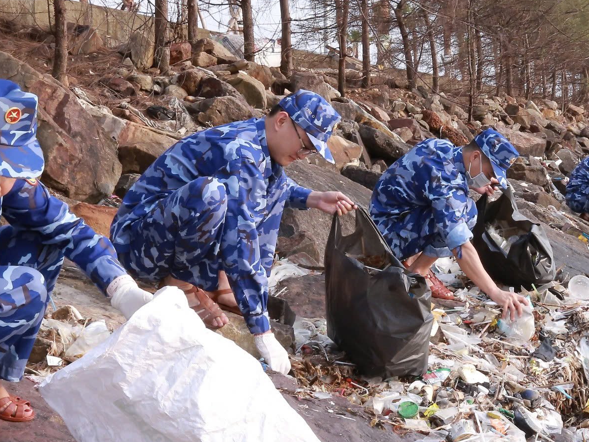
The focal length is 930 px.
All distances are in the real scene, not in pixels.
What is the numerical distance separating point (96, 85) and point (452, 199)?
432 centimetres

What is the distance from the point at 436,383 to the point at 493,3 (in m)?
13.2

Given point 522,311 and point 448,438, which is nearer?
point 448,438

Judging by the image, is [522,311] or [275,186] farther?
[522,311]

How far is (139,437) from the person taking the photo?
7.28ft

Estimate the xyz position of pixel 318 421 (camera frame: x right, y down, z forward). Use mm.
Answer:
(92, 727, 3422)

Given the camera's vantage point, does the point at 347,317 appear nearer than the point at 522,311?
Yes

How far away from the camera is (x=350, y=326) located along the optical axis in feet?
13.1

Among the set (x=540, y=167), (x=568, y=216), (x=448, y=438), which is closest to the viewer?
(x=448, y=438)

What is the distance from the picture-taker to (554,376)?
477 centimetres

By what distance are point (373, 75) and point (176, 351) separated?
46.0ft

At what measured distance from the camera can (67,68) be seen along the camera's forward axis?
8.31 m

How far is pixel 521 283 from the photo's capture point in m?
5.82

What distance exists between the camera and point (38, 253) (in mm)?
2758

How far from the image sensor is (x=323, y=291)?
5051 millimetres

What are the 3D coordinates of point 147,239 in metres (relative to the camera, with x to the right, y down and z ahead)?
(-0.60, 0.07, 4.00)

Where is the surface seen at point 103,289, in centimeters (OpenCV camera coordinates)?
(-51, 18, 265)

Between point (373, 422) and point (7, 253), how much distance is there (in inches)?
61.4

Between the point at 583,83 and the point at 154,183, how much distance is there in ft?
83.2

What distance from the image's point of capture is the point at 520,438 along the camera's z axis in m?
3.75

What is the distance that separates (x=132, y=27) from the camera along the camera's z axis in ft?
33.8

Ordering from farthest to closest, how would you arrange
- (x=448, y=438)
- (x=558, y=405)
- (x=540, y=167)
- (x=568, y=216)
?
(x=540, y=167) → (x=568, y=216) → (x=558, y=405) → (x=448, y=438)

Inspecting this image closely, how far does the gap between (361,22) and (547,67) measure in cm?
1104
